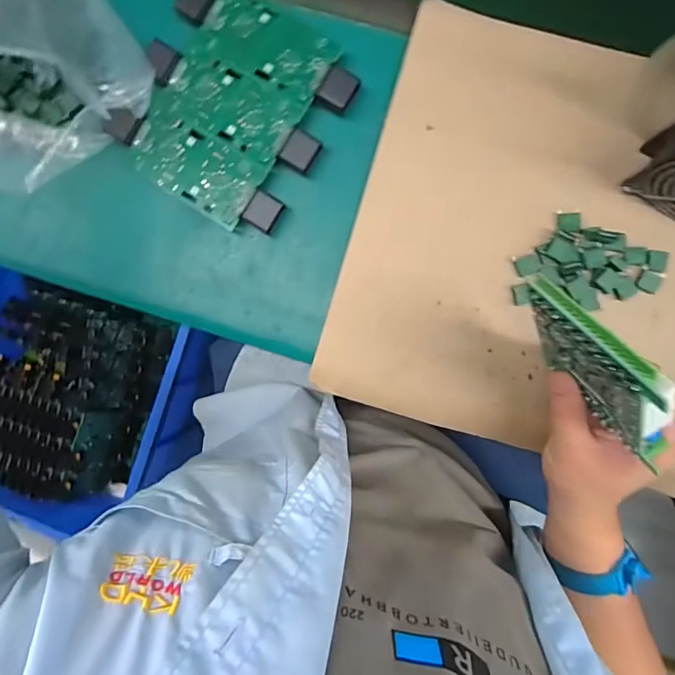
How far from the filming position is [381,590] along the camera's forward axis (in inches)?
10.08

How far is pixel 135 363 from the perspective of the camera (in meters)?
0.96

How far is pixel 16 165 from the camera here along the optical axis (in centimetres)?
43.0

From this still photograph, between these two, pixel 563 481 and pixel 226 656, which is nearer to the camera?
pixel 226 656

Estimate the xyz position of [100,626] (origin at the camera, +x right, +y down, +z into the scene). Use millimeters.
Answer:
(-94, 114, 184)

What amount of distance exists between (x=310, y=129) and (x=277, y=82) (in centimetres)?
4.8

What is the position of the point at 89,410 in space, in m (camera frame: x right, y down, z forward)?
(-0.480, 0.142, 0.901)

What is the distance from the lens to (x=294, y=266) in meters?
0.42

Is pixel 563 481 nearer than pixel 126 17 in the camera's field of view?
Yes

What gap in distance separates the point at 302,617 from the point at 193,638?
0.05 metres

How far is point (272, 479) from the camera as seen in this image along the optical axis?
321 millimetres

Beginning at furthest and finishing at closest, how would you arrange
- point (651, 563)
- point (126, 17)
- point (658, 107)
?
point (651, 563), point (126, 17), point (658, 107)

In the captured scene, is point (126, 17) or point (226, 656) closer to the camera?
point (226, 656)

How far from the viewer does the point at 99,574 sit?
20.5 centimetres

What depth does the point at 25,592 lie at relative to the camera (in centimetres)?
19.3

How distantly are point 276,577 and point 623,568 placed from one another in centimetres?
30.6

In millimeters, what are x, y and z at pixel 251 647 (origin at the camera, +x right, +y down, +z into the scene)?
(-35, 127, 191)

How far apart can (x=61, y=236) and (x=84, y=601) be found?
35.8 centimetres

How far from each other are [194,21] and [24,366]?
0.75 meters

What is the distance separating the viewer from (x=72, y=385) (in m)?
0.89

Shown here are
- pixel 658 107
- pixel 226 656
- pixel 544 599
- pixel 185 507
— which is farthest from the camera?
pixel 658 107

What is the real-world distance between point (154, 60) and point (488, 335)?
1.228 ft

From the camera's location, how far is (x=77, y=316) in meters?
0.92
